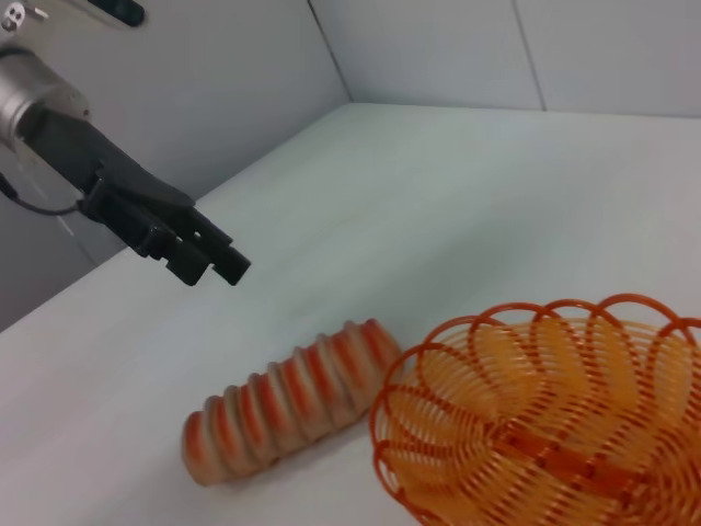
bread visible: yes
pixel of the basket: (548, 411)
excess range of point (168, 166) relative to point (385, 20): 117 mm
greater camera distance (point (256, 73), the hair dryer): hair dryer not found
